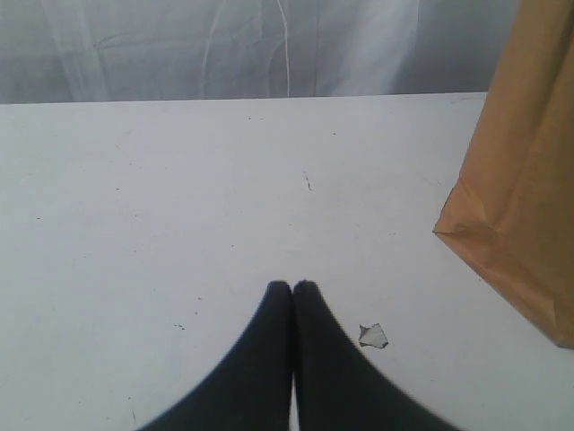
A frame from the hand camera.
A gripper closing on the small white scrap needs an opening of about 0.8 inches.
The range from the camera to the small white scrap is 12.4 inches.
